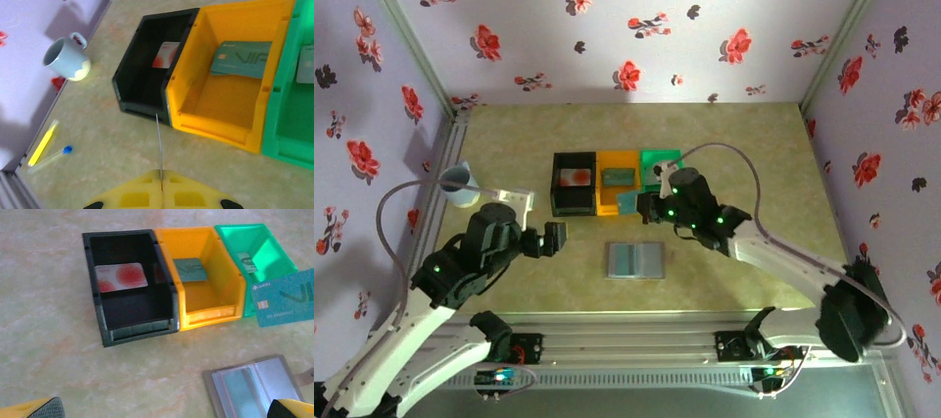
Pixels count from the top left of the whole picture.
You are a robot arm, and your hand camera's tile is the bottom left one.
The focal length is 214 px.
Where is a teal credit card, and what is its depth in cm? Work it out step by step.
Location: (296, 302)
Opposite edges: (293, 273), (301, 321)
Size in the image = √((301 − 293)² + (321 − 273)²) = 49 px
True size ≈ 5.3 cm
Distance from the camera = focal length × true size / size in the image = 214 × 5.3 / 49 = 23.1 cm
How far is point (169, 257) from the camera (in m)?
0.346
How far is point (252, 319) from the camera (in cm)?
41.8
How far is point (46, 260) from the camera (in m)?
0.398
